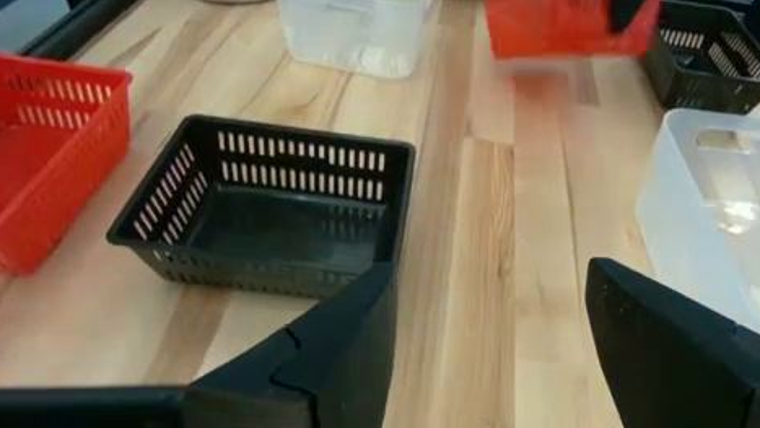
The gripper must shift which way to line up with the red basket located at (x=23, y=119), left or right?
From what I can see, left.
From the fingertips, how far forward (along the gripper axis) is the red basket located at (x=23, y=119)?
Looks like 0.292 metres.
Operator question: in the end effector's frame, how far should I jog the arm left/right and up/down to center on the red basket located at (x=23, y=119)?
It's 0.329 metres to the left and 0.027 metres down in the gripper's frame.
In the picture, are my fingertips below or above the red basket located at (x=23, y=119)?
The fingertips appear below the red basket located at (x=23, y=119) in the picture.
